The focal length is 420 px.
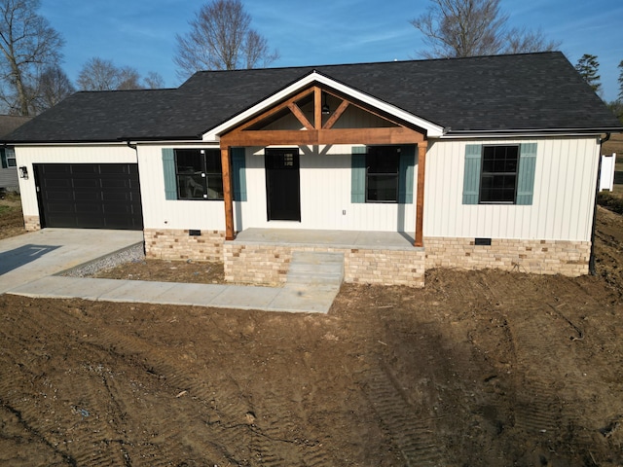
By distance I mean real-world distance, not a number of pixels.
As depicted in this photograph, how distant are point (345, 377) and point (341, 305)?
2435 millimetres

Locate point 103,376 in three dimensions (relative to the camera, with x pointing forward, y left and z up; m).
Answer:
(5.10, 2.51, -1.72)

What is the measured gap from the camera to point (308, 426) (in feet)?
13.7

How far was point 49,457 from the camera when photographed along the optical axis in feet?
12.2

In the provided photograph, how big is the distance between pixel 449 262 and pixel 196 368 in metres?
6.38

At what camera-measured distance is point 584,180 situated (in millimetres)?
8688

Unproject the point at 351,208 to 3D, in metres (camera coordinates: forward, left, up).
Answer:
(10.12, -0.97, 0.60)

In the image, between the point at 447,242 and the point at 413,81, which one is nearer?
the point at 447,242

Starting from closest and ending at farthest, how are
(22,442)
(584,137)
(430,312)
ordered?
1. (22,442)
2. (430,312)
3. (584,137)

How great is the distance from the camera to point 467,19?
26609 mm

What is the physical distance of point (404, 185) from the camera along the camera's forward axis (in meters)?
9.70

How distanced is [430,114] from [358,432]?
7.45m

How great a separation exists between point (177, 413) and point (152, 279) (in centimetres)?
526

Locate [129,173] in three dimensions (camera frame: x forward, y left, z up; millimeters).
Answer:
(13047, 5613, 1851)

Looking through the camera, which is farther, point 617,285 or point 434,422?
point 617,285

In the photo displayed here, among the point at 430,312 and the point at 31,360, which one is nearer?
the point at 31,360

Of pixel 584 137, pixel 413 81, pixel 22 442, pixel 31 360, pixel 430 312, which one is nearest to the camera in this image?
pixel 22 442

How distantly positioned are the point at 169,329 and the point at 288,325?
1825 millimetres

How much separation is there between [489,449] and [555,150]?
699cm

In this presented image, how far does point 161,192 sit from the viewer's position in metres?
10.8

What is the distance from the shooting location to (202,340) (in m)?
6.11

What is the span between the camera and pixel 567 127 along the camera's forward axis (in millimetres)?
8258

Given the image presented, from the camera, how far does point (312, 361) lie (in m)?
5.47
